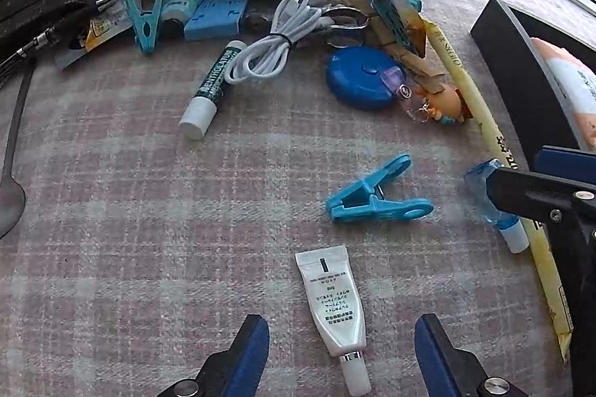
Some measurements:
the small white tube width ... 2.1 cm.
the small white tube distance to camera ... 14.6 cm.
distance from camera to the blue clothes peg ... 15.9 cm.
